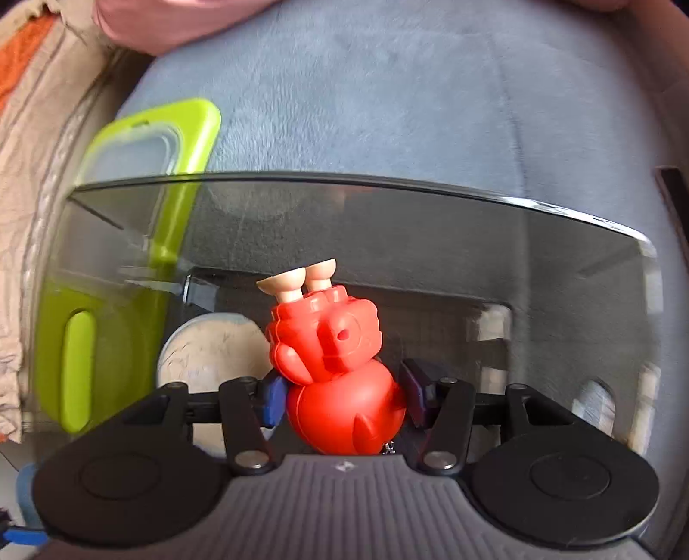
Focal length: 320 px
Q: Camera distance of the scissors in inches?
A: No scissors in view, so I can't say.
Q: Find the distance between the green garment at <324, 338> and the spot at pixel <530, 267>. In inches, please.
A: I can't answer that: there isn't a green garment in the photo.
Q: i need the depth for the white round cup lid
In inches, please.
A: Around 7.8 inches
